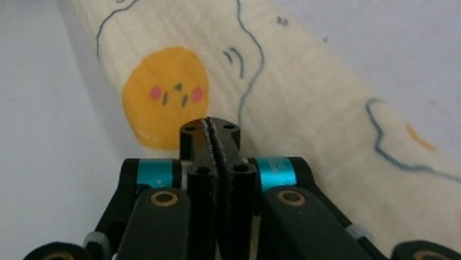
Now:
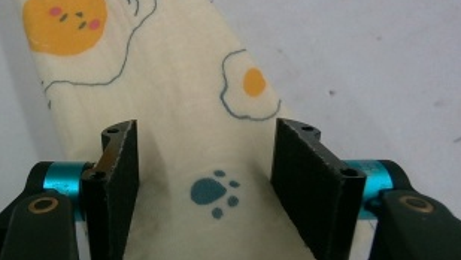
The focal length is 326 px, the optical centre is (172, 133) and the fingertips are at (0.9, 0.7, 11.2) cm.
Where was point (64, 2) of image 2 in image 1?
[160, 76]
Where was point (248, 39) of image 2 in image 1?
[384, 88]
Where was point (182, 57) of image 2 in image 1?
[310, 120]
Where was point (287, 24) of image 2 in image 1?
[438, 61]
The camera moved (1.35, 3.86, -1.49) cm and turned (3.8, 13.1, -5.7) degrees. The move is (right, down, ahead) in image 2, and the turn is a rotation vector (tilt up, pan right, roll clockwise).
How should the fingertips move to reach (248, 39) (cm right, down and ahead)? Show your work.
Same point in image 1: (384, 88)
Lens distortion: small
Corrected for the turn = (384, 88) rotated by (-3.8, -13.1, 5.7) degrees = (292, 129)
Disparity in y = 129 − 39 = 90 px
Pixels from centre = 129 − 133 = -4 px
Depth = (focal length × move down − pixels from centre × move ahead) / disparity = (326 × 3.86 − (-4) × (-1.49)) / 90 = (1258.36 − 5.96) / 90 = 1252.4 / 90 = 13.9 cm
Right of the camera = (x − centre x) × depth / focal length = (248 − 172) × 13.9 / 326 = 3.2 cm
Down from the camera = (y − centre y) × depth / focal length = (39 − 133) × 13.9 / 326 = -4.0 cm
From the fingertips = (right, down, depth) − fingertips = (3.2, -4.0, 13.9) − (0.9, 0.7, 11.2) = (2.3, -4.7, 2.7) cm
Between the fingers? no
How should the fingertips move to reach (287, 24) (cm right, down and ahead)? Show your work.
Same point in image 1: (438, 61)
Lens distortion: small
Corrected for the turn = (438, 61) rotated by (-3.8, -13.1, 5.7) degrees = (334, 111)
Disparity in y = 111 − 24 = 87 px
Pixels from centre = 111 − 133 = -22 px
Depth = (focal length × move down − pixels from centre × move ahead) / disparity = (326 × 3.86 − (-22) × (-1.49)) / 87 = (1258.36 − 32.78) / 87 = 1225.58 / 87 = 14.1 cm
Right of the camera = (x − centre x) × depth / focal length = (287 − 172) × 14.1 / 326 = 5.0 cm
Down from the camera = (y − centre y) × depth / focal length = (24 − 133) × 14.1 / 326 = -4.7 cm
From the fingertips = (right, down, depth) − fingertips = (5.0, -4.7, 14.1) − (0.9, 0.7, 11.2) = (4.1, -5.4, 2.9) cm
Between the fingers? no
